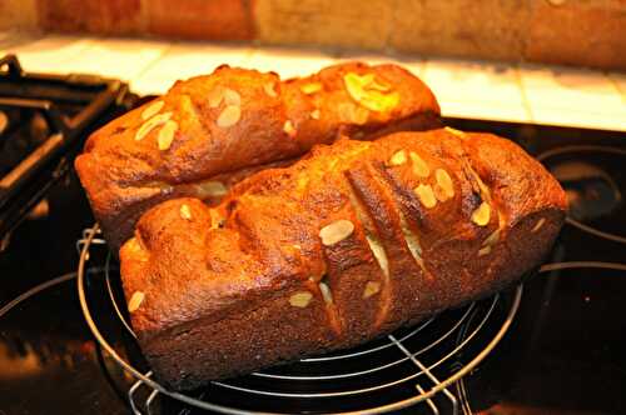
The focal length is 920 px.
true distance the surface at [269, 216] to the golden brown loaf cake at pixel [334, 249]: 3.7cm.
the surface at [384, 120]–the surface at [605, 186] distance: 17.3cm.
the golden brown loaf cake at pixel [334, 249] z-depth: 46.5cm.
the surface at [605, 186] depth value: 63.3cm.
the surface at [269, 216] or the surface at [384, 120] farther away: The surface at [384, 120].
